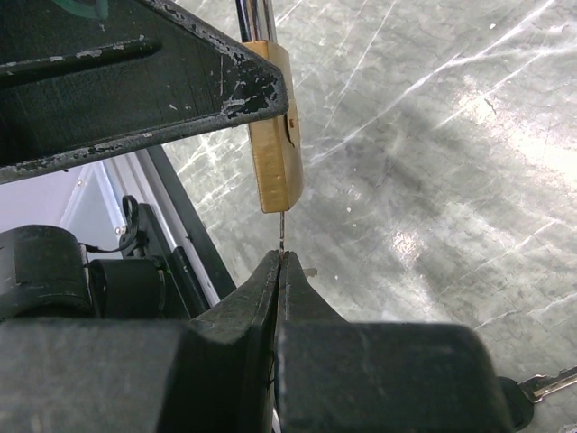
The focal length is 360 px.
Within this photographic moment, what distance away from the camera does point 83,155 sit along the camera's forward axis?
0.088 metres

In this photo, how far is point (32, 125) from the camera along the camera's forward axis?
91 millimetres

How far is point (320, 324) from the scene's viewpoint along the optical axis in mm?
34

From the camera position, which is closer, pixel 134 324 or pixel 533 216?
pixel 134 324

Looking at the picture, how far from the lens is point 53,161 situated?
8.6 centimetres

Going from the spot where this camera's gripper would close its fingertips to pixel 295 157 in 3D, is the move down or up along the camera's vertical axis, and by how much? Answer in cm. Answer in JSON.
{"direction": "up", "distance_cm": 3.9}

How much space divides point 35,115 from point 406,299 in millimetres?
184

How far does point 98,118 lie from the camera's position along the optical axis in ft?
0.301

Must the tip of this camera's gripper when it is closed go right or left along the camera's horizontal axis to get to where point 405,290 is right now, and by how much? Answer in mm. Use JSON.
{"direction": "right", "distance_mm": 68}

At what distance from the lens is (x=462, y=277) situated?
0.592 feet

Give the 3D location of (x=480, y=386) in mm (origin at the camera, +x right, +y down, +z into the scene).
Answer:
(16, 15, 30)

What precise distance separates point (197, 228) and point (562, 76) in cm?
29.1

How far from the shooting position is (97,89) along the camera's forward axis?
0.090 meters

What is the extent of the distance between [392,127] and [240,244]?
0.153 meters

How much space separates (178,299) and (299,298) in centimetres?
26.5

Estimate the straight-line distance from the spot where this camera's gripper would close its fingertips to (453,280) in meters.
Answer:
0.096

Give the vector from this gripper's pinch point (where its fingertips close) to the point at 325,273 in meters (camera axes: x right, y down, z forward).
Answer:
(0.025, 0.021, 0.087)

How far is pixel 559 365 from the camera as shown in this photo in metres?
0.152

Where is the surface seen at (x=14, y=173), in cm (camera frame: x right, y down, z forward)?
(-6.7, -1.0, 8.3)

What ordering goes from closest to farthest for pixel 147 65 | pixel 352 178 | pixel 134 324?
pixel 134 324 → pixel 147 65 → pixel 352 178

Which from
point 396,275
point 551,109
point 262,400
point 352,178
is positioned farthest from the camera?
point 352,178

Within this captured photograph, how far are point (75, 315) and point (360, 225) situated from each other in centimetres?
21.3

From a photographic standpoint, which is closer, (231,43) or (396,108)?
(231,43)

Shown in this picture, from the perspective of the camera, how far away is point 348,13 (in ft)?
0.806

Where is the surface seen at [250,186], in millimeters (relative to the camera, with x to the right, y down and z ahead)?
(-37, -23, 294)

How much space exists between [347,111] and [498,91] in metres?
0.090

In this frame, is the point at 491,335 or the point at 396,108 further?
the point at 396,108
